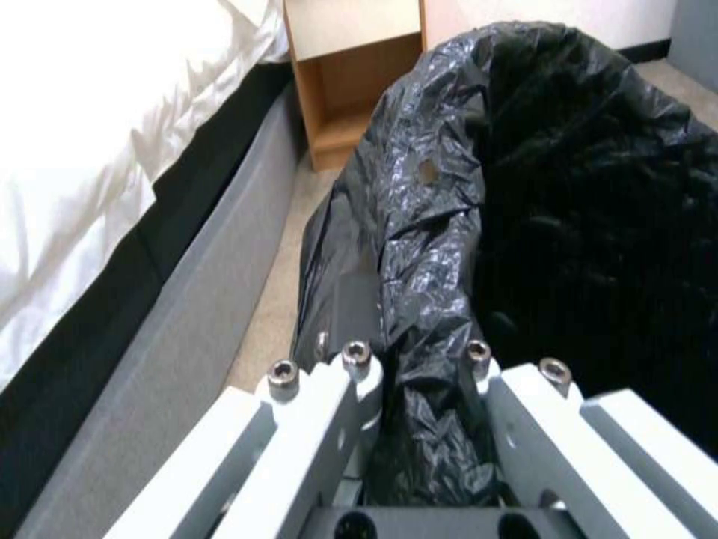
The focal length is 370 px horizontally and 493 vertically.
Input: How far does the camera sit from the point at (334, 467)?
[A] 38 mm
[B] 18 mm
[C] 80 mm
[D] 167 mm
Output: C
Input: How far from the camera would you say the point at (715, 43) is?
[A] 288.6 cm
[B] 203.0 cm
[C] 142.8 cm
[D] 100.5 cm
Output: D
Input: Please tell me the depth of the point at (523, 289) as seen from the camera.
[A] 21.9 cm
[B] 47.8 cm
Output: A
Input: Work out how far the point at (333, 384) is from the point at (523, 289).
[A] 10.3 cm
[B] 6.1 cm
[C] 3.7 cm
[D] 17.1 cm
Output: D
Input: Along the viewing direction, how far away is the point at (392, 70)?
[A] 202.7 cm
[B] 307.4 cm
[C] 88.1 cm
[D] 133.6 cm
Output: D
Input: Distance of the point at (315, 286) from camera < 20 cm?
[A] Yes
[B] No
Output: A
